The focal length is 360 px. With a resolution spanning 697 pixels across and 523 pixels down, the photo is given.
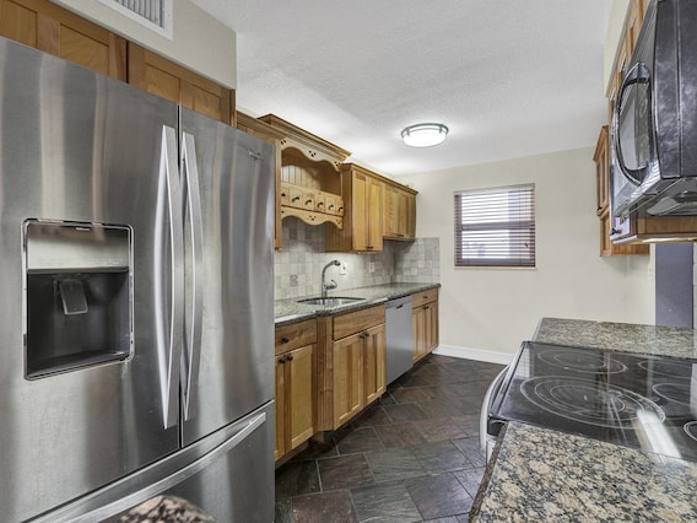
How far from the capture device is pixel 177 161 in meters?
1.19

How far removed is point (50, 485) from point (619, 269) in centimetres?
434

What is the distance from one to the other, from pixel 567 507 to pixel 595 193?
393 centimetres

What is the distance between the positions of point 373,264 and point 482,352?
167 cm

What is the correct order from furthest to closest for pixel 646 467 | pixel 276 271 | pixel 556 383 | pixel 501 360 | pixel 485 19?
1. pixel 501 360
2. pixel 276 271
3. pixel 485 19
4. pixel 556 383
5. pixel 646 467

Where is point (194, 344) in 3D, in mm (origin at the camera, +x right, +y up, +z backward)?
(-523, -282, -1222)

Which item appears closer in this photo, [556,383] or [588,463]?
[588,463]

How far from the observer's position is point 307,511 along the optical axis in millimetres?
1788

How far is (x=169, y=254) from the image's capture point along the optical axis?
45.6 inches

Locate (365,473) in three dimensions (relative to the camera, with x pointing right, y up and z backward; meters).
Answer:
(0.10, -1.24, -2.09)

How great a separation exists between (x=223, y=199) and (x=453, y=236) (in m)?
3.54

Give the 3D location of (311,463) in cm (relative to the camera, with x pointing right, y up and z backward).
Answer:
(-23, -124, -220)

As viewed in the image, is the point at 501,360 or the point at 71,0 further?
the point at 501,360

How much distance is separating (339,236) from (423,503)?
223 centimetres

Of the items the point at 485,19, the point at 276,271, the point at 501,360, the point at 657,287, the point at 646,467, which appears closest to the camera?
the point at 646,467

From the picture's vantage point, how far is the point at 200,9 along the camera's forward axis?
5.36 ft

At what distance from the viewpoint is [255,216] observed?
4.96ft

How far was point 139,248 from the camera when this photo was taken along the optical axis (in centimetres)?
109

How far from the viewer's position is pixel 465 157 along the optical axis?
401cm

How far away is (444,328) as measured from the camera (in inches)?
176

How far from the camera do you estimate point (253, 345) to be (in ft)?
4.92

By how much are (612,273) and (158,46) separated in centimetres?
413

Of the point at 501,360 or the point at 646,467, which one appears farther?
the point at 501,360
